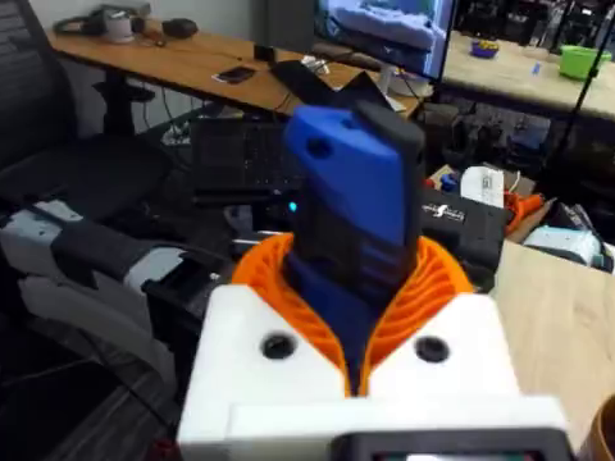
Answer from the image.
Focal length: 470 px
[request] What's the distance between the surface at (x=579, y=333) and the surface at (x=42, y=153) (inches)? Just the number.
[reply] 68.2
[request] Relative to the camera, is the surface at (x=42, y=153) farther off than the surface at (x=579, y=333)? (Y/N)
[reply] Y
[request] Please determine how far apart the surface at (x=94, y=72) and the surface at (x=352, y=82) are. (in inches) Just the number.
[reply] 63.8
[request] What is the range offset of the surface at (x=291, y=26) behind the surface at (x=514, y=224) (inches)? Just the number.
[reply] 76.9
